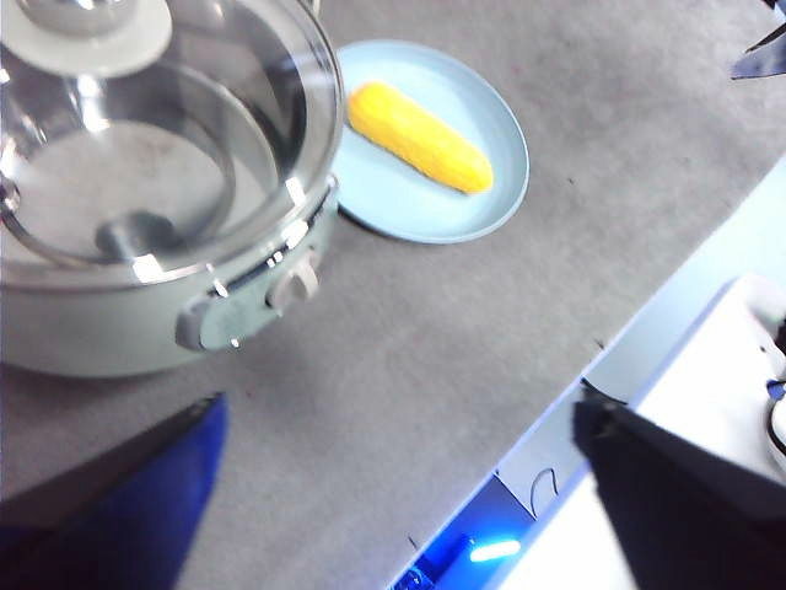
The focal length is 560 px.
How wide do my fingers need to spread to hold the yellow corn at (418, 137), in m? Around 0.043m across.
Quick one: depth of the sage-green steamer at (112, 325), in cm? 25.1cm from the camera.
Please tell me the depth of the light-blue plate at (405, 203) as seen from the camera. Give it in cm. 44.9cm or so.
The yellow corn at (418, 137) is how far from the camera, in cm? About 44.1cm.
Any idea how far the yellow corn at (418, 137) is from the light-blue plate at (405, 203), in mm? 53mm
